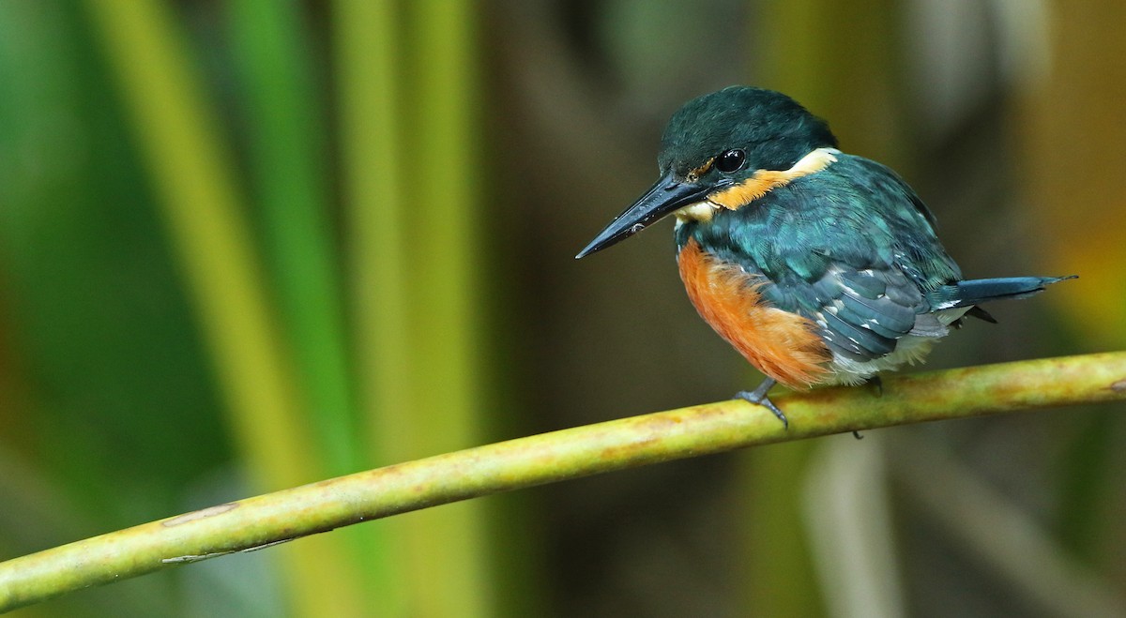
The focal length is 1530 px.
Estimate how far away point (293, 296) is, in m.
0.294
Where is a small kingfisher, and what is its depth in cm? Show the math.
Position in the image: (801, 245)
Edges: (663, 150), (944, 336)
Span in pixels = sqrt((944 - 663)**2 + (336 - 150)**2) = 337 px
Actual span ~ 6.2 cm
Depth = focal length * actual span / span in pixels = 1530 * 6.2 / 337 = 28.1 cm
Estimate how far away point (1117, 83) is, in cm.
27.3
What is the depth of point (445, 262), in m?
0.290
